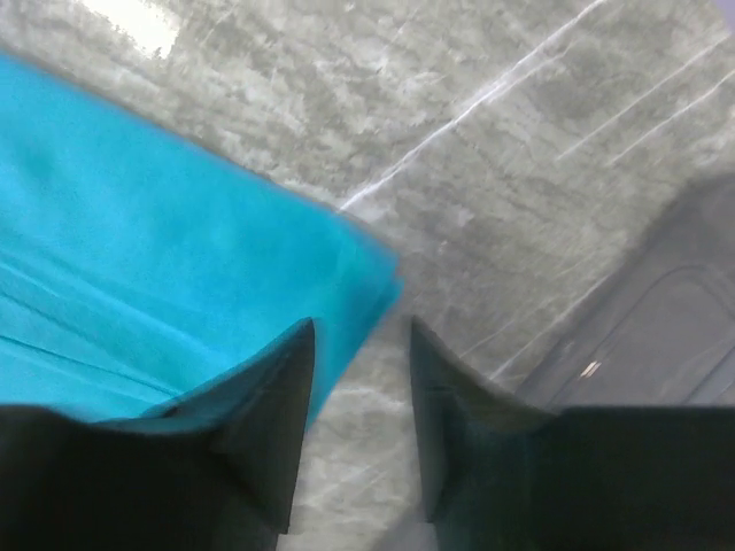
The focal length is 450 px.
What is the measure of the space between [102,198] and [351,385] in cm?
12.6

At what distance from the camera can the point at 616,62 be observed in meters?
0.183

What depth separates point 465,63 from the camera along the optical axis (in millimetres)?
169

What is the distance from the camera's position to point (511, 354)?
0.225 m

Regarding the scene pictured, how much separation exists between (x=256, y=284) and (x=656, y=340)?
21.5 cm

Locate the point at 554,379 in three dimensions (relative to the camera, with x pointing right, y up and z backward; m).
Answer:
(0.094, -0.056, -0.238)

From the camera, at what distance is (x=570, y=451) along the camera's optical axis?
0.108 ft

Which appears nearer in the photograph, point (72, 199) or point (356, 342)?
point (72, 199)

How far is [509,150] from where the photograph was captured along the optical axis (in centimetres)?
18.5

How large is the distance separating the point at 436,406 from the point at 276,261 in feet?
0.369

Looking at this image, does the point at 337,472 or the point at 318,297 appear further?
the point at 337,472

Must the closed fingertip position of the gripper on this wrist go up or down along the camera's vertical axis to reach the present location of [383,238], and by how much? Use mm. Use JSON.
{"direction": "up", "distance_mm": 33}

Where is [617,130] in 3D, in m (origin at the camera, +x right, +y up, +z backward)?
(0.104, 0.062, -0.194)

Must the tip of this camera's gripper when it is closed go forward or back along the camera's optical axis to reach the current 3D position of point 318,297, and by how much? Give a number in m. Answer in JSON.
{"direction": "forward", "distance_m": 0.038}

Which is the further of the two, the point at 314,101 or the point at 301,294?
the point at 301,294

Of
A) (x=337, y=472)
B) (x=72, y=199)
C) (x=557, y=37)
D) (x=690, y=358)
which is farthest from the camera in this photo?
(x=690, y=358)

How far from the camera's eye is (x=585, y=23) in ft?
0.571

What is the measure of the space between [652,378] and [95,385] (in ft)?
0.925

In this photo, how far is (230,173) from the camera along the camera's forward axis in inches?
6.37

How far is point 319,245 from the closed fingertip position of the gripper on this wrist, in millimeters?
45

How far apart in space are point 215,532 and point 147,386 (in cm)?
13.4

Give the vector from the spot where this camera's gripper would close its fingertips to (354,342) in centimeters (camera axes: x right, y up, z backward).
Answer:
(-0.5, -1.2, -5.1)

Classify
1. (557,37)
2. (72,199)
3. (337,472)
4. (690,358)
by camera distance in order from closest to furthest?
(72,199)
(557,37)
(337,472)
(690,358)

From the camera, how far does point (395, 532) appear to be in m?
0.251

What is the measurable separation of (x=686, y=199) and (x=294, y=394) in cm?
21.1

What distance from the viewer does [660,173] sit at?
0.208m

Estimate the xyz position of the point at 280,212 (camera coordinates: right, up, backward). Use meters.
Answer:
(-0.036, 0.023, -0.171)
